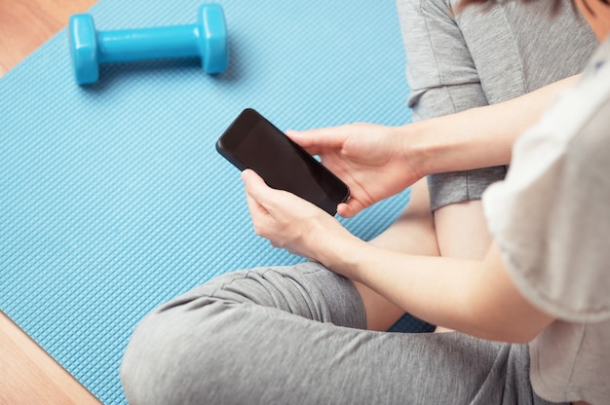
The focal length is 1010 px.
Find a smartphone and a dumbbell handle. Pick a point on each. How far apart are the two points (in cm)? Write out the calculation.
Smartphone: pixel (280, 161), depth ≈ 96.7 cm
Dumbbell handle: pixel (148, 44), depth ≈ 107.6 cm
Gap across the image ≈ 19.2 cm
Depth gap = 107.6 − 96.7 = 10.9 cm
Straight-line distance = √(gap across the image² + depth gap²) = √(19.2² + 10.9²) = 22.1 cm
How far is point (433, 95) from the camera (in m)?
0.974
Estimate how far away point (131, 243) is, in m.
1.041
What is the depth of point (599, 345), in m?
0.745
